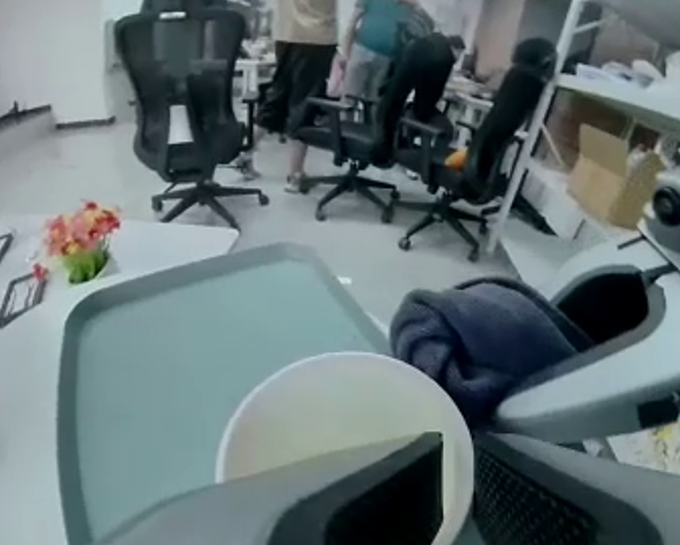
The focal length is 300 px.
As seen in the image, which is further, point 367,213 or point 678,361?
point 367,213

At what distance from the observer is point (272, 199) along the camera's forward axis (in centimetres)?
194.4

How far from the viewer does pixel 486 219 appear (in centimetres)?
182.2

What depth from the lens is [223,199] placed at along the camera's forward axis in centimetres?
190.4

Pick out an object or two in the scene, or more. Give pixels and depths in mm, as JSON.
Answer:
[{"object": "cloth", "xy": [484, 333], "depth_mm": 108}, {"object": "mug", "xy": [336, 426], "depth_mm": 128}]

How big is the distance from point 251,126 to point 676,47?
7.043 ft

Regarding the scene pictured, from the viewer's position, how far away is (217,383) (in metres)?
0.218

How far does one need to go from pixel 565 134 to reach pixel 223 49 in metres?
2.091

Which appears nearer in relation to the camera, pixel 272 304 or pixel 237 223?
pixel 272 304

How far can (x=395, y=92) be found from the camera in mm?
1367

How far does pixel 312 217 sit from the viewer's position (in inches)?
70.47

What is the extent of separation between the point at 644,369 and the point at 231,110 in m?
1.610

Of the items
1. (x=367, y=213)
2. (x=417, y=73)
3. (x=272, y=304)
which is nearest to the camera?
(x=272, y=304)

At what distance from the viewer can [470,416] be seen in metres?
0.108

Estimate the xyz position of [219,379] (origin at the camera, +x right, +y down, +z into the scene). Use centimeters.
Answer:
(-8.8, 7.4, 22.0)

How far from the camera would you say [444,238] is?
169.6 centimetres

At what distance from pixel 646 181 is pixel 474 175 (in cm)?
77.1

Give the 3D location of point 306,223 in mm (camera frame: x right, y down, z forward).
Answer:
(-185, -263, 1733)
